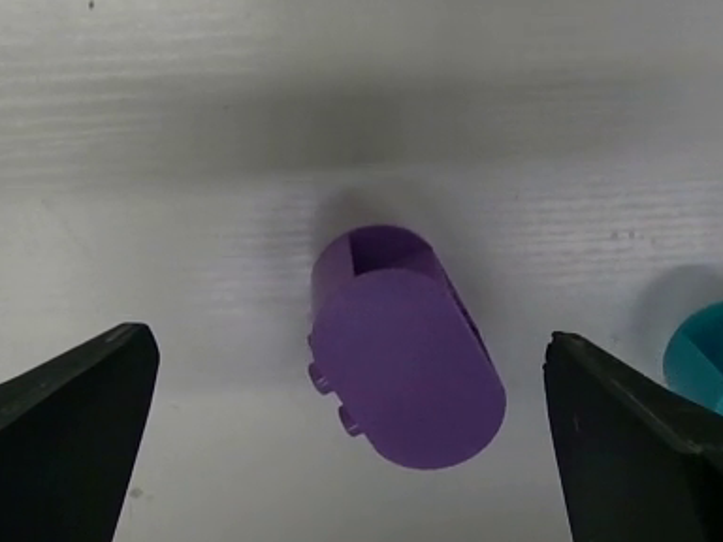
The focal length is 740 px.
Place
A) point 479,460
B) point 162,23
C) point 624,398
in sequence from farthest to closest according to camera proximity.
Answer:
point 479,460
point 162,23
point 624,398

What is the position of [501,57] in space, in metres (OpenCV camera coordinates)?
(0.036, -0.054, 0.186)

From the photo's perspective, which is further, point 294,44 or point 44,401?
point 294,44

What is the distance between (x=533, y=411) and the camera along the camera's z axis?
0.23 metres

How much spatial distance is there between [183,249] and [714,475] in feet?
0.50

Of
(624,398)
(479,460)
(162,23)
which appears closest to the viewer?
(624,398)

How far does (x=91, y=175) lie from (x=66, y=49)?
0.104 ft

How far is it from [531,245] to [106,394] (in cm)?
12.6

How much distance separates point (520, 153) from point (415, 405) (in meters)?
0.07

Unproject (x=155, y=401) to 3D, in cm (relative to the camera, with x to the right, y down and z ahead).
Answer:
(-6.1, 3.9, 22.1)

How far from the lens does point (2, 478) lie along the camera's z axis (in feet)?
0.30

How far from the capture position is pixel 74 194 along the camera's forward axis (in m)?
0.19

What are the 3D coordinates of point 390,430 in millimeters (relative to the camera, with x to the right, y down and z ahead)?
(8, 41, 192)

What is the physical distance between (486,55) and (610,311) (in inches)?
3.40

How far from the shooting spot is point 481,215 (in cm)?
20.4

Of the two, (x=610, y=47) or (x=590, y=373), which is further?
(x=610, y=47)

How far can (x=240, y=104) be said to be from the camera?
186mm

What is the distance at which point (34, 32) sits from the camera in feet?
0.58

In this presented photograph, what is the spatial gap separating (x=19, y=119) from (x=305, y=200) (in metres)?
0.07

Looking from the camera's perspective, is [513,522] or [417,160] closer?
[417,160]

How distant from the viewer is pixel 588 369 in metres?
0.12

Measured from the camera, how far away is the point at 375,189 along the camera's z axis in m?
0.20

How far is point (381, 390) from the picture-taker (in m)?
0.19
